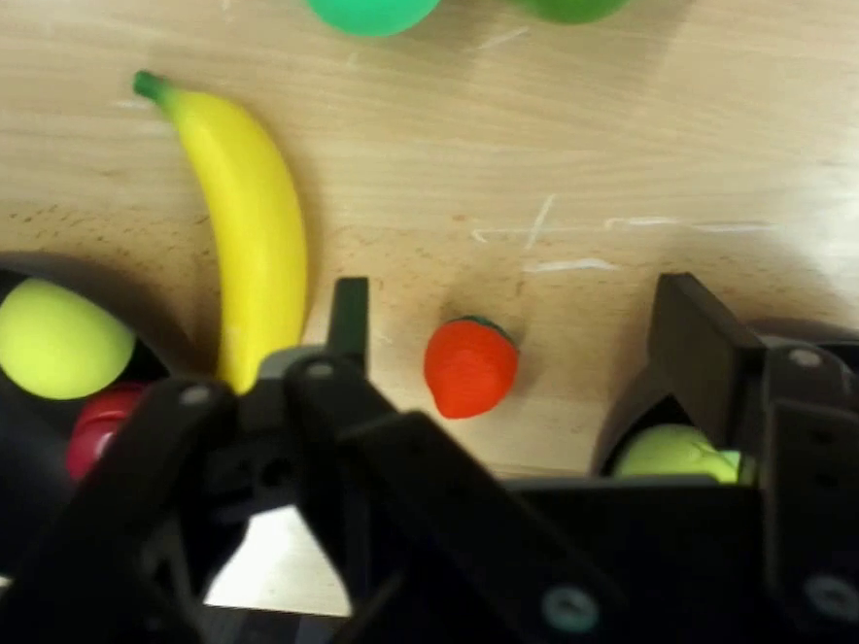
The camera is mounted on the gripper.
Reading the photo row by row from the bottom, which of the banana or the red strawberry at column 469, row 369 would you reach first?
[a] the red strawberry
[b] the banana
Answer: [a]
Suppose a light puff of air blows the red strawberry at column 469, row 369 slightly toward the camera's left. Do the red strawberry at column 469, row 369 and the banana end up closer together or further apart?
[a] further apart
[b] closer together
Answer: [b]
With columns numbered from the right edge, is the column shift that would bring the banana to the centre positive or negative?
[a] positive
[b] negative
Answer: [b]
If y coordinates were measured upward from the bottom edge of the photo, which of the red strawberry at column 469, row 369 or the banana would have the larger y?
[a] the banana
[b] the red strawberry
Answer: [a]
